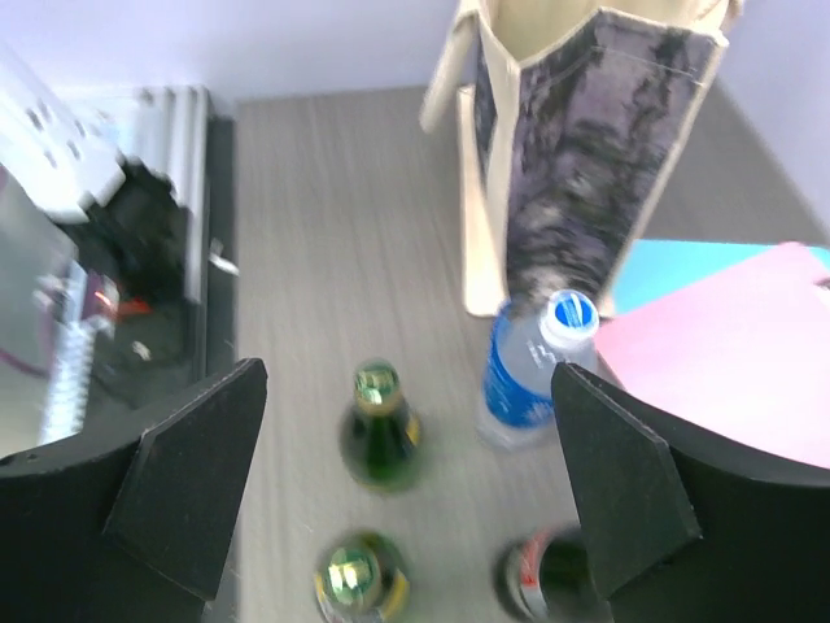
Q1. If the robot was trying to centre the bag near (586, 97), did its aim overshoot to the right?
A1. No.

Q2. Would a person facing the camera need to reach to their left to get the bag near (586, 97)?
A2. Yes.

